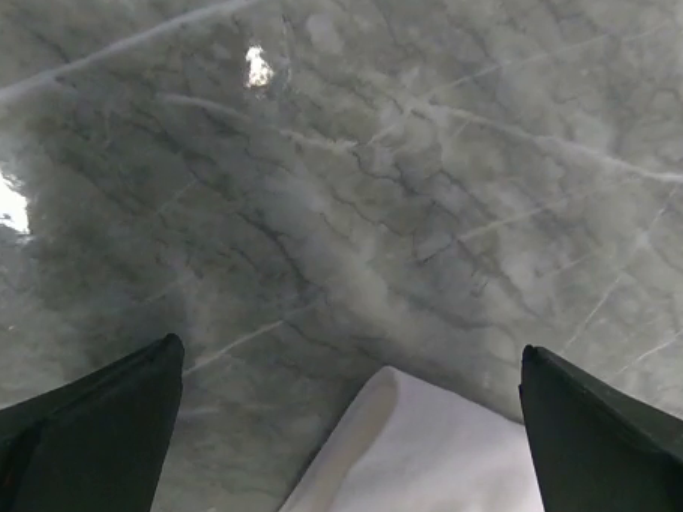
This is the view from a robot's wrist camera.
the surface at <368, 370> camera depth - 17.0 centimetres
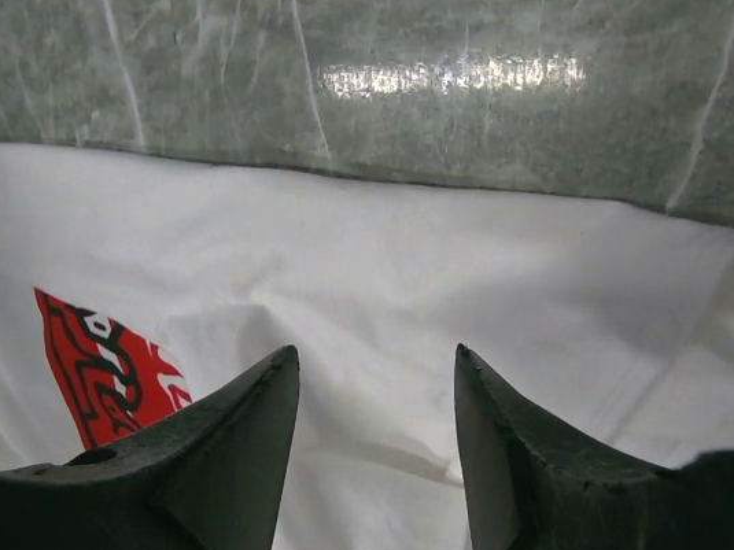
the surface at <719, 279> camera depth - 15.6 centimetres
